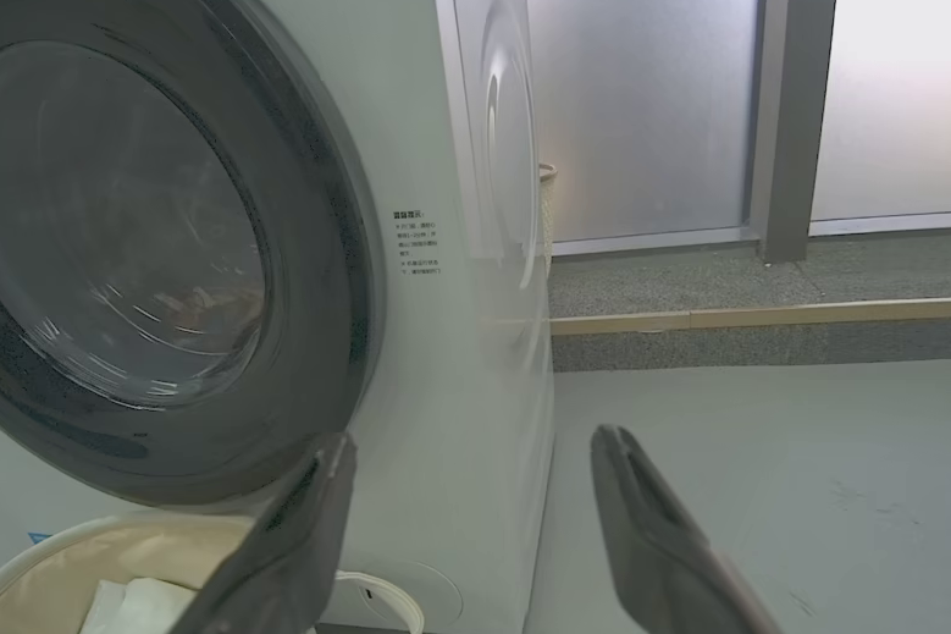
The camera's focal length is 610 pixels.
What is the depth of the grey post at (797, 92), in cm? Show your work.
Physical size ≈ 12.3 cm
Endpoints: (756, 90), (824, 94)
Size in pixels = sqrt((824 - 756)^2 + (94 - 90)^2) = 68 px
Distance = focal length * physical size / size in pixels = 610 * 12.3 / 68 = 110.3 cm
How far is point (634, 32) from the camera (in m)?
1.180
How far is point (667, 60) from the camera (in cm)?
119.7
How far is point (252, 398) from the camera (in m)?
0.522
